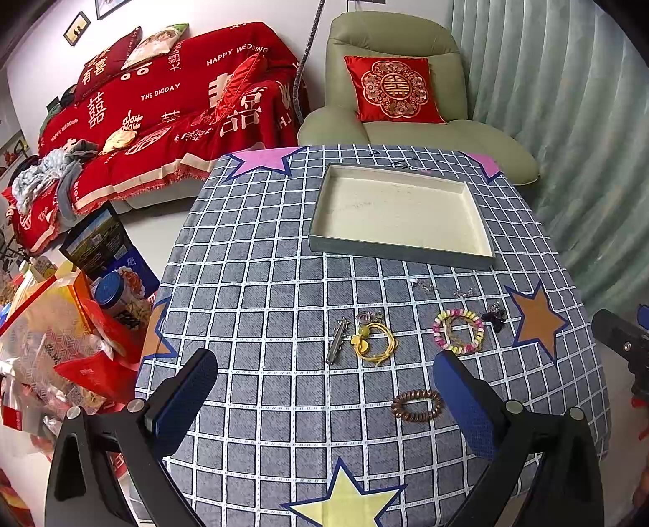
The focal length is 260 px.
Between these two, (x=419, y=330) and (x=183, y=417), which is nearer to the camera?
(x=183, y=417)

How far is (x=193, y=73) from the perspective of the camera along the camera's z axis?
1.097 meters

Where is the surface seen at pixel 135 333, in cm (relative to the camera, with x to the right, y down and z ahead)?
(-44.3, 15.8, 47.0)

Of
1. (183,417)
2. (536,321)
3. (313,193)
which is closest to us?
(183,417)

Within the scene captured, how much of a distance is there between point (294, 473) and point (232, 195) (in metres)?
0.488

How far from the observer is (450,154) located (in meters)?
0.597

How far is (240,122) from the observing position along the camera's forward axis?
2.832ft

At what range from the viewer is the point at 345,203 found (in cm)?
45.5

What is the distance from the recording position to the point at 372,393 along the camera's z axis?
10.28 inches

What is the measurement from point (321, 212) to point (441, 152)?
0.421 metres

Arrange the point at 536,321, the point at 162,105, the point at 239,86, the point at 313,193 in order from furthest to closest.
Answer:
the point at 162,105 > the point at 239,86 > the point at 313,193 > the point at 536,321

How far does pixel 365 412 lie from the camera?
0.247 meters

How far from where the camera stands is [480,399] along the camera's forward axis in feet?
0.217

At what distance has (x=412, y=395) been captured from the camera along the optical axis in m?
0.255

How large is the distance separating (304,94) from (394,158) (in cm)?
114.3

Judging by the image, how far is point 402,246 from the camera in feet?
1.143

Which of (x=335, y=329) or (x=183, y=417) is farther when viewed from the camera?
(x=335, y=329)

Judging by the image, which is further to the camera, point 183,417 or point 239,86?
point 239,86

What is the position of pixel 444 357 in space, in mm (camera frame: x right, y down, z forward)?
(50, 38, 93)

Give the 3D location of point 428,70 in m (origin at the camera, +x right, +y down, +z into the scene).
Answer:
(0.510, -0.962, 0.934)

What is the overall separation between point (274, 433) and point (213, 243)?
1.034 feet

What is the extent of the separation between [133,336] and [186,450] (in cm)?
36.9

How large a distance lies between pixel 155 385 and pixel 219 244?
248mm
